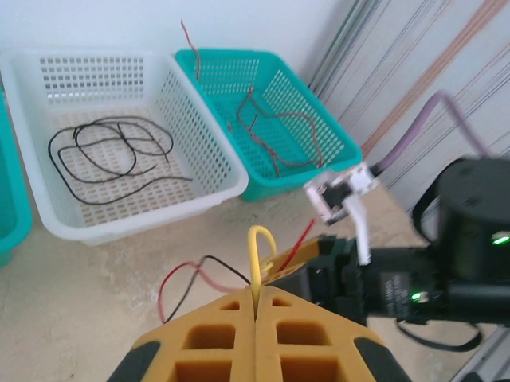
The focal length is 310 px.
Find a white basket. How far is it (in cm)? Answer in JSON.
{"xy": [57, 89], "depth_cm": 51.7}
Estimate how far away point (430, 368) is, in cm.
49.5
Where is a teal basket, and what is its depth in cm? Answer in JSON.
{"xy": [229, 72], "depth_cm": 69.3}
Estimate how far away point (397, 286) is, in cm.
22.9
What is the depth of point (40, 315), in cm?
36.0
